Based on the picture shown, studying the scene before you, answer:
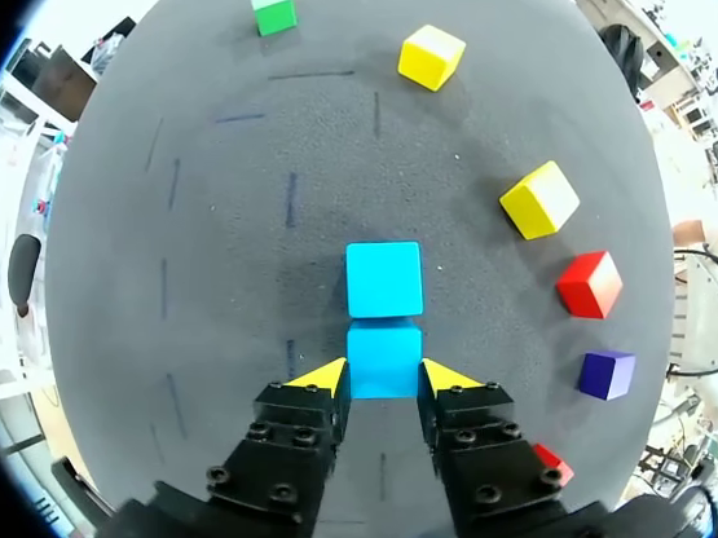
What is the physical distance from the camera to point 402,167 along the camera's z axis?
0.143 meters

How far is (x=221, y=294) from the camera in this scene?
13.7cm

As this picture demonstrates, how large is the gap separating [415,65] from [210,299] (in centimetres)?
18.5

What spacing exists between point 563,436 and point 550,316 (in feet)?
0.337

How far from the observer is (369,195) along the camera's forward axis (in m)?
0.141

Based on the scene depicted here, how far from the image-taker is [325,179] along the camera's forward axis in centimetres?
14.2

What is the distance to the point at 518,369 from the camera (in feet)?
0.444

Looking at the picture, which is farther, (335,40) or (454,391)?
(335,40)

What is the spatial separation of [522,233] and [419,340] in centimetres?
9.5

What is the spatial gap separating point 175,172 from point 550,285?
0.252 m

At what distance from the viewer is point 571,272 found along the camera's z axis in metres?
0.132

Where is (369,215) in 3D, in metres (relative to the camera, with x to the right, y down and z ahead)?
(0.005, -0.028, 0.140)

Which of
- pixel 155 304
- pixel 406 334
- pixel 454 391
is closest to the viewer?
pixel 454 391

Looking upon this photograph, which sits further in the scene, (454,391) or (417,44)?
(417,44)

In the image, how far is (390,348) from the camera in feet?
0.338

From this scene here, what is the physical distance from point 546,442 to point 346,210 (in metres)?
0.210

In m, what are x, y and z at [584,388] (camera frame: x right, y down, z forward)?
(0.155, 0.088, 0.128)

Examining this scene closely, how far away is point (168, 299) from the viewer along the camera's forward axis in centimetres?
13.6

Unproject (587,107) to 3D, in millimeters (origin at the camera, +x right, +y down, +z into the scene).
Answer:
(211, -151, 152)

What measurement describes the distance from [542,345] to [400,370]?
10.3 centimetres

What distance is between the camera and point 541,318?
0.451ft

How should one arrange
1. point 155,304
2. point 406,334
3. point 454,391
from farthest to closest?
point 155,304
point 406,334
point 454,391

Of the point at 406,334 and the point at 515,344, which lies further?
the point at 515,344
